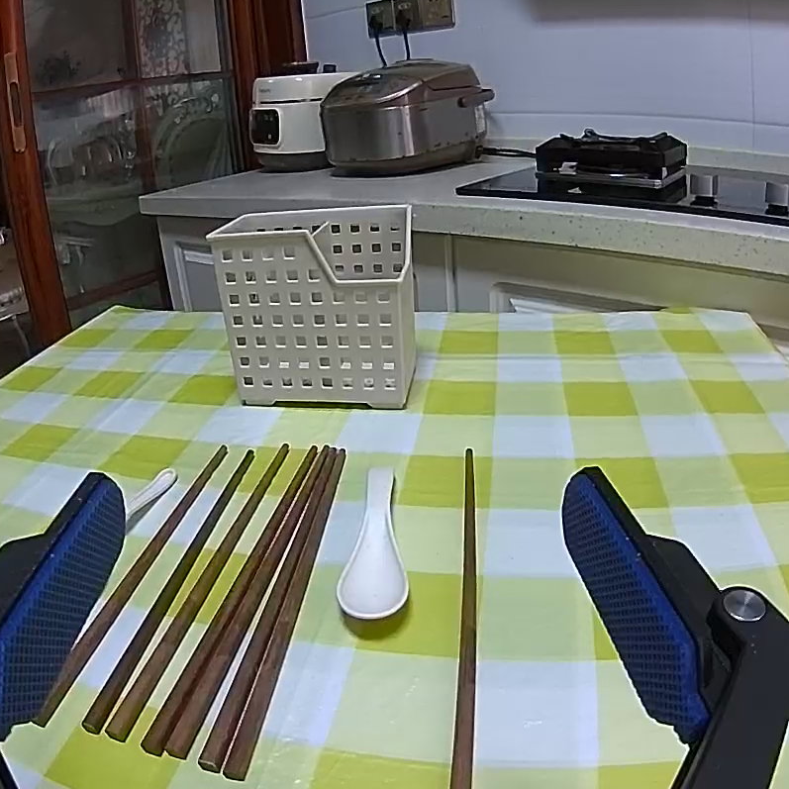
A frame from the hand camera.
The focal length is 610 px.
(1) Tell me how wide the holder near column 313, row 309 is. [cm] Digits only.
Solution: 14.9
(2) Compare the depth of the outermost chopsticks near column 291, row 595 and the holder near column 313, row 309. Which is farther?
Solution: holder
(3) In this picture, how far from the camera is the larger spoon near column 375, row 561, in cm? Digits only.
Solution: 29.1
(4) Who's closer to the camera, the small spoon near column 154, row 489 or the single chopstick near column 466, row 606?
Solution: single chopstick
